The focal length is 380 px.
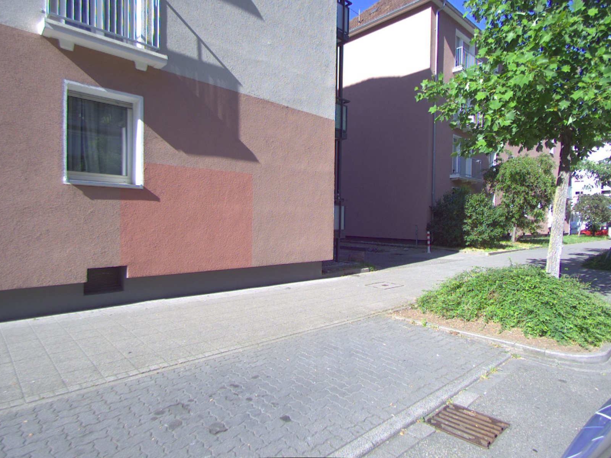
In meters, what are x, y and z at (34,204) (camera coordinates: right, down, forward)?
(-3.66, -0.32, 5.10)

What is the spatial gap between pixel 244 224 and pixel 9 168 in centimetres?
373

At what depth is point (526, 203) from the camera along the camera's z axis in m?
21.3

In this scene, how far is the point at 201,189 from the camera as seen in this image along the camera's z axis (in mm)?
6751

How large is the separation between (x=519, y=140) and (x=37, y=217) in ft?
24.9

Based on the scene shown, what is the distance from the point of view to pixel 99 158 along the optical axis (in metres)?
6.16

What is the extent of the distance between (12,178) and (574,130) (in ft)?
27.1

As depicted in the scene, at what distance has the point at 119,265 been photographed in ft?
20.3

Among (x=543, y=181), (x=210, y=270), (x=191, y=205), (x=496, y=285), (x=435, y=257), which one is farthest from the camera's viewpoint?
(x=543, y=181)

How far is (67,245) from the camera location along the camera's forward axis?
537cm

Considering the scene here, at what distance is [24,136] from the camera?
5.00 meters

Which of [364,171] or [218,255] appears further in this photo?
[364,171]

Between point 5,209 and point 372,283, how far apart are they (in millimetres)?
6640

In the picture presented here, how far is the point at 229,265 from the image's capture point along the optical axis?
7202mm

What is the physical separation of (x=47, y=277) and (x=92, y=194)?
4.15 ft

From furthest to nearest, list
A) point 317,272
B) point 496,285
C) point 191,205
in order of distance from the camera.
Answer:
point 317,272 → point 191,205 → point 496,285

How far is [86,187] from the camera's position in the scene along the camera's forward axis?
218 inches

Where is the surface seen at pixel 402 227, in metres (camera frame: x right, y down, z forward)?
(5.15, -0.06, 20.14)

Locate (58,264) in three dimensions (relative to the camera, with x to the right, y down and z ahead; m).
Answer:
(-3.45, 0.48, 5.28)

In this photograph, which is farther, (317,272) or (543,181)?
(543,181)

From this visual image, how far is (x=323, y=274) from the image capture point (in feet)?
30.3

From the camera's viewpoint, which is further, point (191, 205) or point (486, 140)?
point (486, 140)

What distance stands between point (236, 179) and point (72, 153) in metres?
2.71
